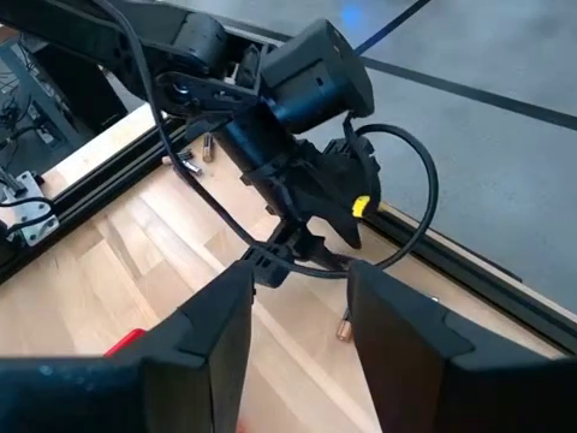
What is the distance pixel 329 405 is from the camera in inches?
13.44

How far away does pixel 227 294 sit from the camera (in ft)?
0.27

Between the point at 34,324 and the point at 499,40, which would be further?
the point at 499,40

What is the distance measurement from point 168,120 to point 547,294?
3.814 ft

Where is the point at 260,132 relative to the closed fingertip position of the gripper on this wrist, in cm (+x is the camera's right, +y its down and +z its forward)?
(-2.8, -8.7, 21.2)

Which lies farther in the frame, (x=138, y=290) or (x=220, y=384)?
(x=138, y=290)

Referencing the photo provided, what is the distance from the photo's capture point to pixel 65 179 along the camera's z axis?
2.128 ft

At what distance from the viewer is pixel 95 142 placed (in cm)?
69.8

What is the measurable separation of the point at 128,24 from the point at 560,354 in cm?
41.7

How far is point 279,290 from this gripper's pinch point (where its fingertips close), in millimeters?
319

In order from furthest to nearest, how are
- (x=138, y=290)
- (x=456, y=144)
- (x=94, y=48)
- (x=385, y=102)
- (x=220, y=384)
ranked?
(x=385, y=102), (x=456, y=144), (x=138, y=290), (x=94, y=48), (x=220, y=384)

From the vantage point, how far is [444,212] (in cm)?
143.6

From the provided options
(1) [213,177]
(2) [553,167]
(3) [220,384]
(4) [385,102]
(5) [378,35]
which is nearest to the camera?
(3) [220,384]

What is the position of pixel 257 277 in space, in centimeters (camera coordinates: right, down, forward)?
(-2.7, 5.2, 33.8)

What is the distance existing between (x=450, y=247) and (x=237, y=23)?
294.4 cm

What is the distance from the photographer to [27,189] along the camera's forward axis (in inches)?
24.44

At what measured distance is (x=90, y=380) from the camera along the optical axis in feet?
0.11

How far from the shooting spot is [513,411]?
4.8 cm

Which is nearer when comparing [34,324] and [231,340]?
[231,340]

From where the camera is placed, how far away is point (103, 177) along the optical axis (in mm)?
612

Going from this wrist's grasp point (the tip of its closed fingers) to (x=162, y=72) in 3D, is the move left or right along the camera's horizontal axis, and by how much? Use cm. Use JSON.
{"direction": "left", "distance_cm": 9.5}

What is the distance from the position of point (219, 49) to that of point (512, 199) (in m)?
1.38

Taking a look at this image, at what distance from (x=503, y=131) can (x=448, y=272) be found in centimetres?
145.3

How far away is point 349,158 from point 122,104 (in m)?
2.28

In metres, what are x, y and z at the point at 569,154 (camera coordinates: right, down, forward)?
(1.005, -0.222, 1.455)

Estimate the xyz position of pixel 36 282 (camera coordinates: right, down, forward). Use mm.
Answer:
(-350, 91, 520)

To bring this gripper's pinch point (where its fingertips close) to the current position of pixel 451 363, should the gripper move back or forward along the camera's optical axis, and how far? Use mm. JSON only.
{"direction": "back", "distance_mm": 50}
